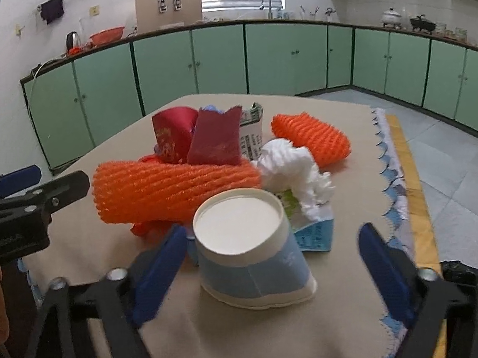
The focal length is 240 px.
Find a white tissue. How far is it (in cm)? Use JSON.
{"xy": [286, 167], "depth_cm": 16.0}
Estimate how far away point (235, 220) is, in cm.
12.1
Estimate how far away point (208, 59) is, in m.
1.584
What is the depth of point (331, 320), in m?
0.131
